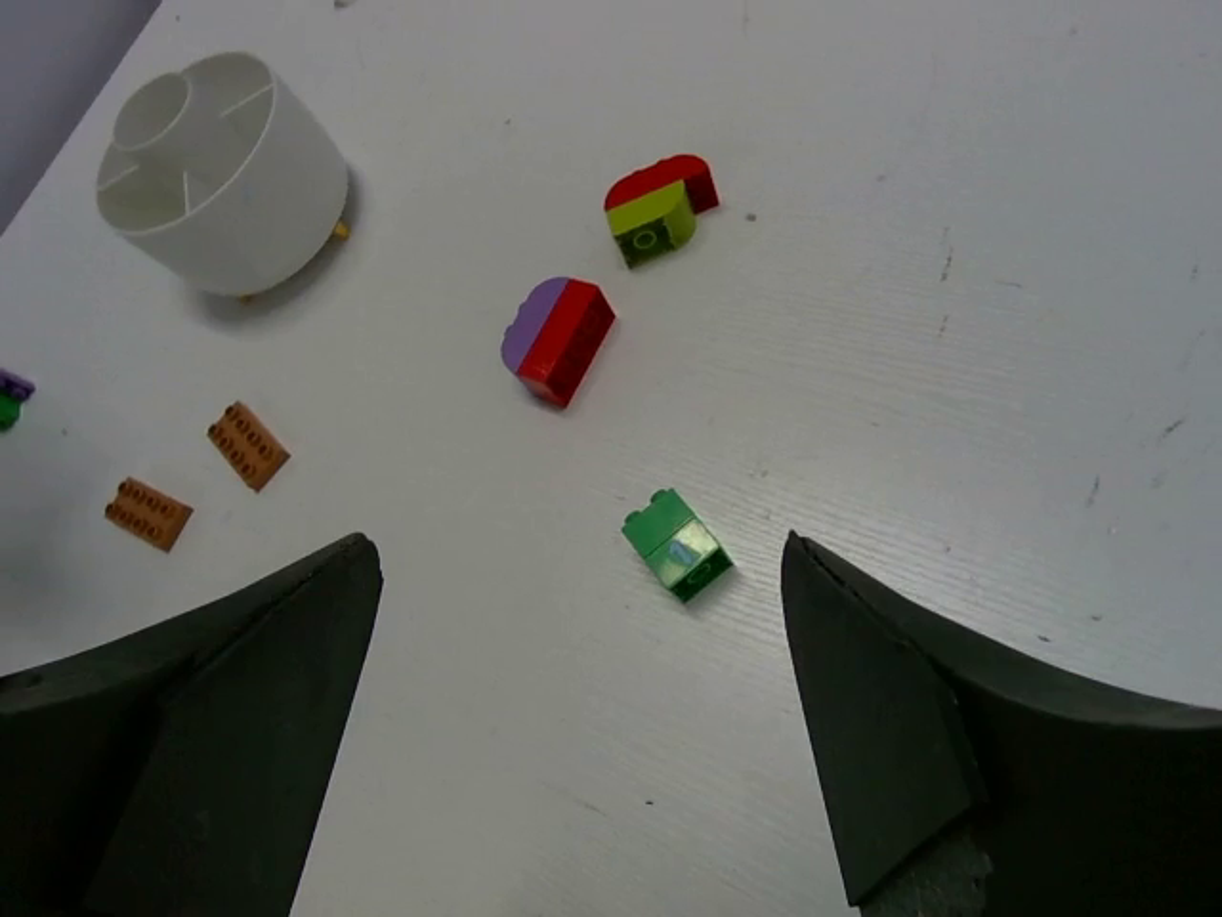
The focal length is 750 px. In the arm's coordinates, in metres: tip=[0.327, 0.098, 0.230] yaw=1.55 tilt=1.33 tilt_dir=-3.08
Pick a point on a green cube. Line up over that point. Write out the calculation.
Green cube: pixel (669, 535)
Going straight down, the gripper lands at: (748, 699)
Gap right in the picture ≈ -0.026 m
Gap up in the picture ≈ 0.069 m
Picture right, in the arm's axes = (cos(yaw), sin(yaw)) = (cos(1.55), sin(1.55)) = (0.021, 1.000)
Picture up, in the arm's axes = (-sin(yaw), cos(yaw)) = (-1.000, 0.021)
Move = gap right × picture right + gap up × picture up = -0.026 × (0.021, 1.000) + 0.069 × (-1.000, 0.021) = (-0.070, -0.025) m
Goal = tip + move = (0.327, 0.098) + (-0.070, -0.025) = (0.257, 0.073) m
Length of the move = √((-0.070)² + (-0.025)²) = 0.074 m
Already lined up (within 0.02 m)? 0.074 ≥ 0.02, so no
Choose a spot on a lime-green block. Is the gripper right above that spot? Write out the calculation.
Lime-green block: pixel (655, 224)
Going straight down, the gripper lands at: (748, 699)
Gap right in the picture ≈ -0.029 m
Gap up in the picture ≈ 0.254 m
Picture right, in the arm's axes = (cos(yaw), sin(yaw)) = (cos(1.55), sin(1.55)) = (0.021, 1.000)
Picture up, in the arm's axes = (-sin(yaw), cos(yaw)) = (-1.000, 0.021)
Move = gap right × picture right + gap up × picture up = -0.029 × (0.021, 1.000) + 0.254 × (-1.000, 0.021) = (-0.255, -0.024) m
Goal = tip + move = (0.327, 0.098) + (-0.255, -0.024) = (0.072, 0.074) m
Length of the move = √((-0.255)² + (-0.024)²) = 0.256 m
Lined up (within 0.02 m)? 0.256 ≥ 0.02, so no
